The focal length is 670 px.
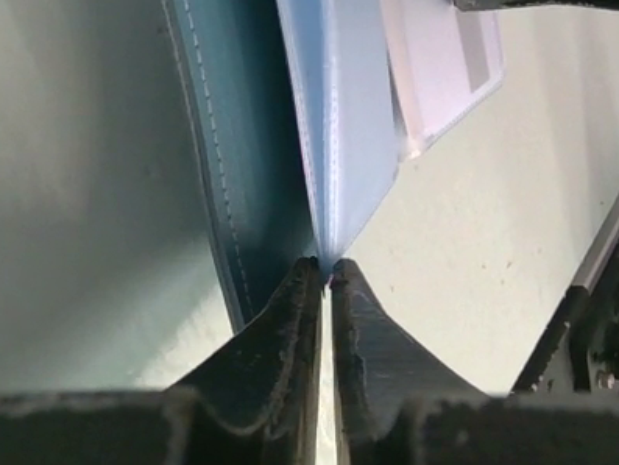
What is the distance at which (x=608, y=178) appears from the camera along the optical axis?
39.1 cm

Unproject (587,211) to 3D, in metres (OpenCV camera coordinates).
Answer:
(0.152, -0.012, 0.361)

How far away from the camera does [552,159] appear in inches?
12.43

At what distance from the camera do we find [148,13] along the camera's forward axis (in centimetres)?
13.3

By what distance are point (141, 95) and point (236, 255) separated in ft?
0.12

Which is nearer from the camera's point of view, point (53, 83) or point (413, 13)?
point (53, 83)

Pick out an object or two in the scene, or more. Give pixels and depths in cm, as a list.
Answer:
- teal cover (192, 50): 11.3 cm

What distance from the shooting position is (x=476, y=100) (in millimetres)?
211

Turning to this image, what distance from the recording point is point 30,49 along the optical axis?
115 mm

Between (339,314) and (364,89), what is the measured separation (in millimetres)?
50

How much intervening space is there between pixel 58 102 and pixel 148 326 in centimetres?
4.9

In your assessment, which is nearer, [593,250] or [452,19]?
[452,19]

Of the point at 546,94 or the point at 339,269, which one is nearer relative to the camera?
the point at 339,269

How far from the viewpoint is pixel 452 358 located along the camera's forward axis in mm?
252

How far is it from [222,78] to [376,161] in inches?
1.64

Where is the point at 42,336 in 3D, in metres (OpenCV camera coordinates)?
(-0.048, 0.019, 0.124)

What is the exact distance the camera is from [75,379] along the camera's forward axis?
130mm

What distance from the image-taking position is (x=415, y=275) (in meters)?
0.23
